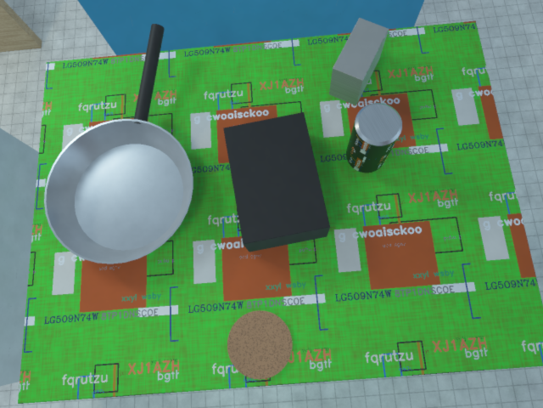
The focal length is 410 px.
Find out if the can at column 372, row 137 is farther than 30 centimetres from the camera
True or false? true
farther from camera: the box at column 276, row 183 or pixel column 450, row 36? Answer in a sentence. Pixel column 450, row 36 is further away.
Can you measure the box at column 276, row 183 to the can at column 372, row 137? Tell me briefly. 15.2 centimetres or so.
Estimate the real-world distance between the coaster at column 260, row 344 and the block at column 357, row 61. Answer in a sentence. It's about 46.2 centimetres.
What's the depth of the coaster at column 260, row 344 in this frame? Answer in a sentence. The depth is 62.0 centimetres.
Is the gap between the camera and the block at column 357, row 61 smaller than 30 centimetres? True or false? false
